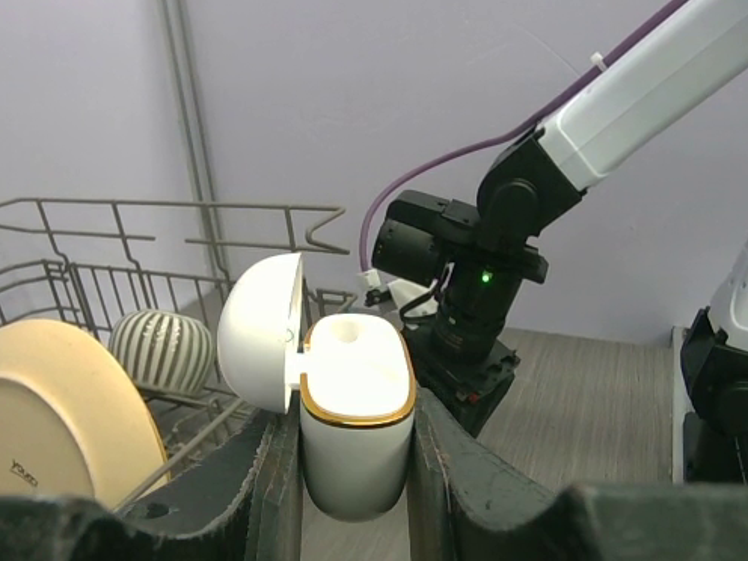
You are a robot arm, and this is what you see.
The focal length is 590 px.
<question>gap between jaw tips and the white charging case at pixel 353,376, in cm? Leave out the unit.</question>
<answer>3.4</answer>
